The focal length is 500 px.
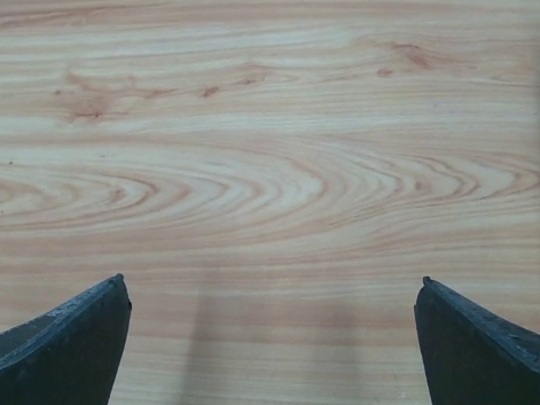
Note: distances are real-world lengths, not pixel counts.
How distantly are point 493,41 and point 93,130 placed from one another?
226 millimetres

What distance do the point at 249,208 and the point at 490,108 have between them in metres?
0.133

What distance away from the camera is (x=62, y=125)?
11.08 inches

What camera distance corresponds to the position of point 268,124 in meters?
0.264

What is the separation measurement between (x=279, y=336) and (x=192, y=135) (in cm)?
11.9

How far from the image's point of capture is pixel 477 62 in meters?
0.269

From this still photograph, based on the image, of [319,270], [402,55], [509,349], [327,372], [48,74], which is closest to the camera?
[509,349]

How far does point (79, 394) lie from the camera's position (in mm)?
109

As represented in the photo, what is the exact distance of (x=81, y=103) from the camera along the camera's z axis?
0.947ft

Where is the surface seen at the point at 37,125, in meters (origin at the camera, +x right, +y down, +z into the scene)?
(-0.131, -0.043, 0.284)

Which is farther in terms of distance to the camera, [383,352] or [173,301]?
[173,301]

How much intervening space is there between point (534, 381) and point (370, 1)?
268mm

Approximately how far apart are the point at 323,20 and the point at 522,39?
0.364 feet

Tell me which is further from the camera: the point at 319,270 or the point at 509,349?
the point at 319,270

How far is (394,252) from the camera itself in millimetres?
219

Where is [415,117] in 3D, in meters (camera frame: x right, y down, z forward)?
(0.075, -0.043, 0.255)

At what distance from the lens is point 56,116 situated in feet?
0.938

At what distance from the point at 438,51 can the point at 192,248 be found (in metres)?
0.172

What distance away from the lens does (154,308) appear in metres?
0.220

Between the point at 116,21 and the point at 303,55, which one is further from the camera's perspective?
the point at 116,21

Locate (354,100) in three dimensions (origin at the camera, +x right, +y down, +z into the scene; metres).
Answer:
(0.045, -0.054, 0.265)

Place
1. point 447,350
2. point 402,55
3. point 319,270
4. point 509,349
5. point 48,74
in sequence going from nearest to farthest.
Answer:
1. point 509,349
2. point 447,350
3. point 319,270
4. point 402,55
5. point 48,74

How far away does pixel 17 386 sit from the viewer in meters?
0.082
